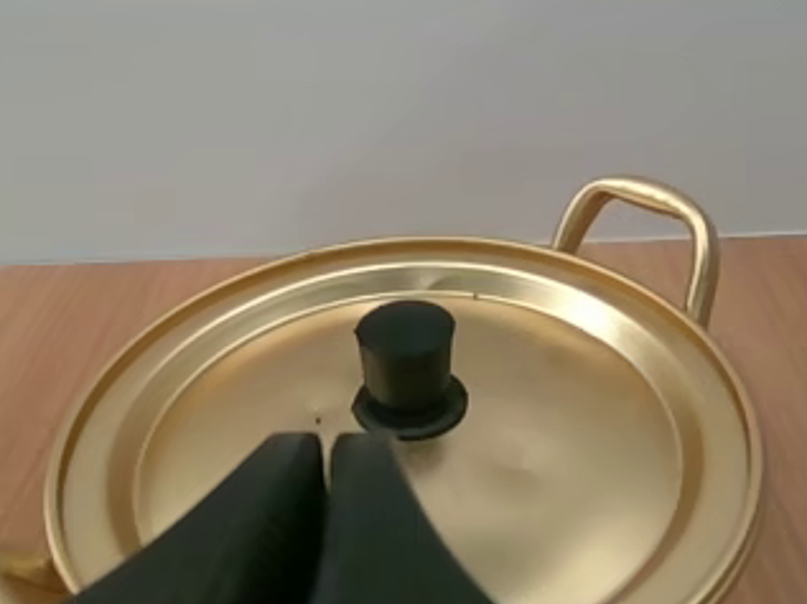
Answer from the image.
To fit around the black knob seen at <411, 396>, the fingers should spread 1.9 centimeters.
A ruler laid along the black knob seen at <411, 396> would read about 3.1 centimeters.
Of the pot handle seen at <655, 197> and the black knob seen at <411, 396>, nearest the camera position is the black knob.
